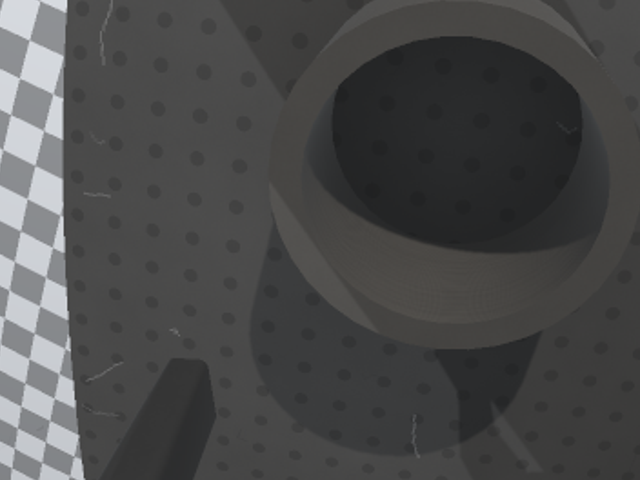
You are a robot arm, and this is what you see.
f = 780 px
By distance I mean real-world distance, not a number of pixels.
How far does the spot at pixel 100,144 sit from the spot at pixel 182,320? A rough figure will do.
7 centimetres
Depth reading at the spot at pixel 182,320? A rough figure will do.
28 centimetres
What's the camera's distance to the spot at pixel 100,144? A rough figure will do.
25 centimetres
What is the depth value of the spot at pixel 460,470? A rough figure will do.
29 centimetres
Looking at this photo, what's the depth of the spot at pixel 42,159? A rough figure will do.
26 centimetres
